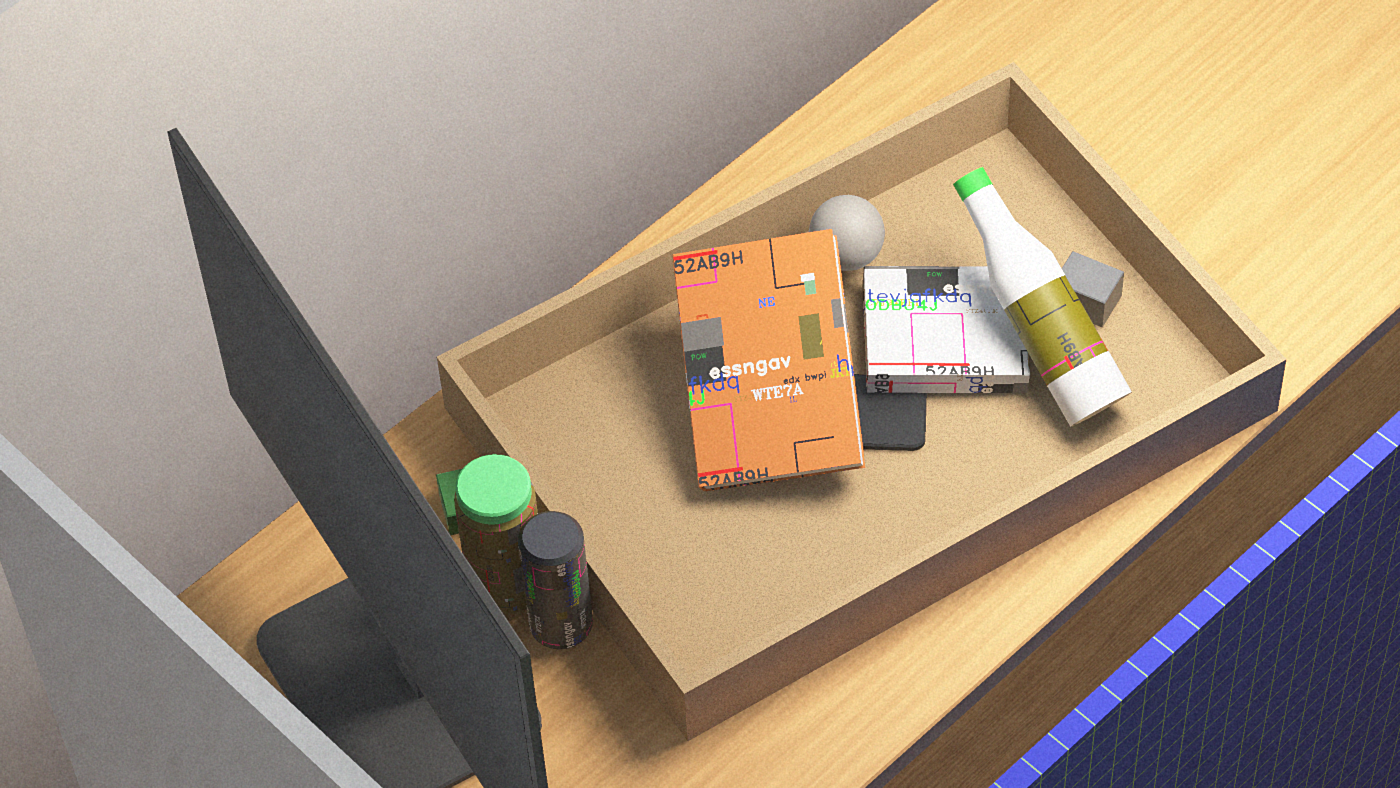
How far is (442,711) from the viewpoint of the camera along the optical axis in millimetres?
2774

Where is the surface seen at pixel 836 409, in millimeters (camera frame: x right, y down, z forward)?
(115, 13, 2986)

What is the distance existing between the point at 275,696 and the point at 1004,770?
138.3 cm

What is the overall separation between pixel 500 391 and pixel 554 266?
27.80 inches

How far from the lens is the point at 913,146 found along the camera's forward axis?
3.180m

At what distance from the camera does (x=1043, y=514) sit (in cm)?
294.6

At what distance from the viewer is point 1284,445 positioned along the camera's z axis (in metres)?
3.938

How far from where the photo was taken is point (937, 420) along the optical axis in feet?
10.026

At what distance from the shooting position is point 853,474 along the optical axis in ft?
9.926

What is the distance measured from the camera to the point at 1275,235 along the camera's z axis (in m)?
3.166

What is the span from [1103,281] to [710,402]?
0.369 m

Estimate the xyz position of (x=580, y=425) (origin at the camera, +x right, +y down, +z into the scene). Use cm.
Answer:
(-10.3, 2.7, 306.5)

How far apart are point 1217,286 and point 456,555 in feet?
2.810

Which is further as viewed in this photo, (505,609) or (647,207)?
(647,207)

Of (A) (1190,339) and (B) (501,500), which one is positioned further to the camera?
(A) (1190,339)

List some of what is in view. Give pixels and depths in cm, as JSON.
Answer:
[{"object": "block", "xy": [1094, 285], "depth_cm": 309.0}, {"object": "book", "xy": [768, 361], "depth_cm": 300.5}]

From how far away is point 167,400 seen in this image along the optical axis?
133.77 inches

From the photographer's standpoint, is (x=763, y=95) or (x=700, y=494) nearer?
(x=700, y=494)
